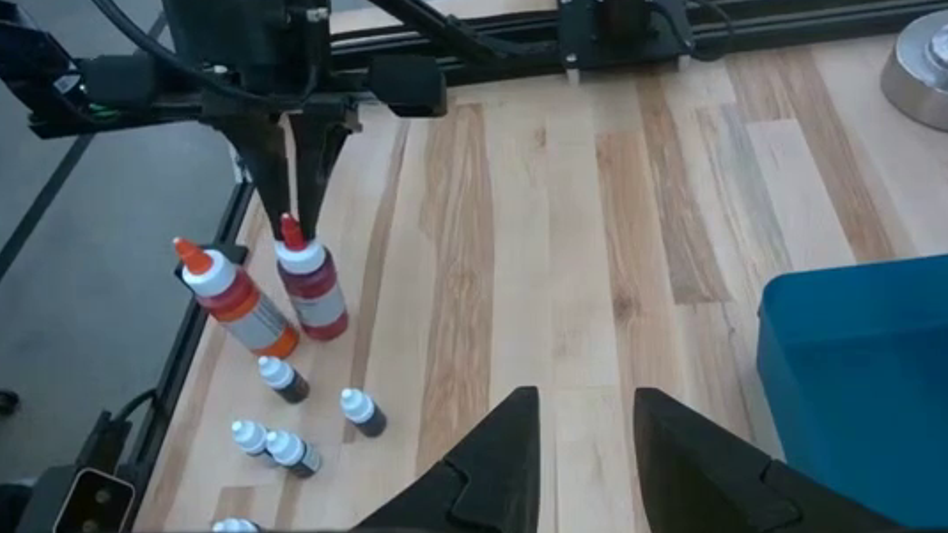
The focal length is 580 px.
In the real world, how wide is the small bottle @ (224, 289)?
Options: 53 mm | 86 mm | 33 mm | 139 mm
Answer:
33 mm
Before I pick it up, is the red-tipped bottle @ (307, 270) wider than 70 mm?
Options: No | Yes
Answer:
No
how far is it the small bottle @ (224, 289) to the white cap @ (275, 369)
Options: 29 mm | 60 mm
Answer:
60 mm
